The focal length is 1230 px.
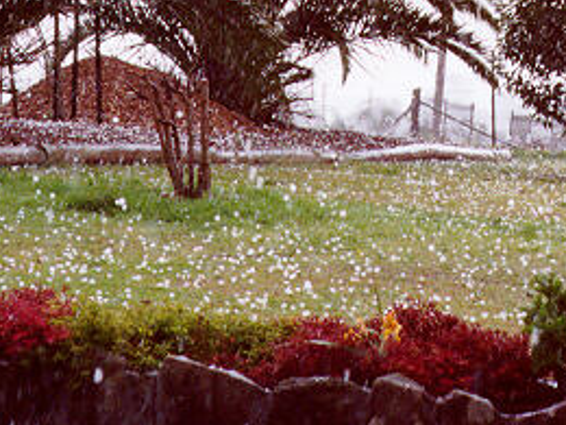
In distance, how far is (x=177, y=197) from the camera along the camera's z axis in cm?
813

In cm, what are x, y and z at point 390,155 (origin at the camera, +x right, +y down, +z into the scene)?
(119, -63, 1371)

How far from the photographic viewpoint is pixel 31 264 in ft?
19.4

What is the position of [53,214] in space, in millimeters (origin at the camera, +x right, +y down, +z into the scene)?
(-1389, 14, 7358)

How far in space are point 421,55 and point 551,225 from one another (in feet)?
22.8

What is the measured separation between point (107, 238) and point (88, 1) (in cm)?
471

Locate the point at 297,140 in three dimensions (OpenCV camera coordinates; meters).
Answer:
(0.15, -0.81, 13.79)

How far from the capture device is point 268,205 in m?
8.03

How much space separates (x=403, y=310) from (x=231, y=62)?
22.8ft

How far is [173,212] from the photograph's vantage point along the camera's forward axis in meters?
7.64

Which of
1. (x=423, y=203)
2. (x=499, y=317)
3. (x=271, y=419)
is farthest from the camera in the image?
(x=423, y=203)

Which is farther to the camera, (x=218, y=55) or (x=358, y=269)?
(x=218, y=55)

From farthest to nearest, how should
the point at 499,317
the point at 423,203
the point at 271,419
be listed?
the point at 423,203, the point at 499,317, the point at 271,419

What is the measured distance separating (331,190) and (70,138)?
2570 millimetres

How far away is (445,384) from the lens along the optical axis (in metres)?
3.18

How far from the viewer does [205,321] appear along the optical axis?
3.55 m

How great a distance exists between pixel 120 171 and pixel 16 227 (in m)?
2.64

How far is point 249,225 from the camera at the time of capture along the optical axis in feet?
24.5

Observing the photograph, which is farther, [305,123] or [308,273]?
[305,123]

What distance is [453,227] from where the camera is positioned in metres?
7.99

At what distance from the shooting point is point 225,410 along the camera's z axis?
3.23 m

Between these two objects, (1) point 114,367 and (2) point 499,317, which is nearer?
(1) point 114,367

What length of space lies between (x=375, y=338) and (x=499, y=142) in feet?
56.7
